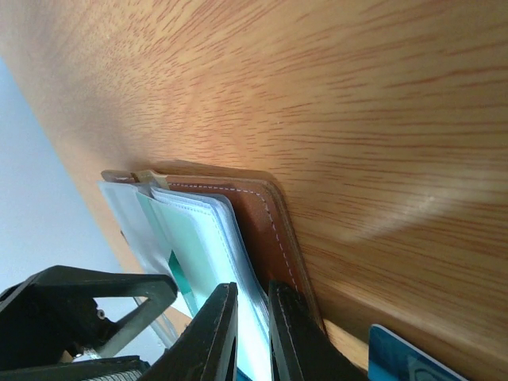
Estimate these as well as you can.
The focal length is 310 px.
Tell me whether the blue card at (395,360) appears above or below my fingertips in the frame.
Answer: Below.
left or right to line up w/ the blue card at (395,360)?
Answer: Right.
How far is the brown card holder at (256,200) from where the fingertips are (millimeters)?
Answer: 34mm.
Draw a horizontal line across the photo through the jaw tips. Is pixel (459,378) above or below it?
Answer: Below.
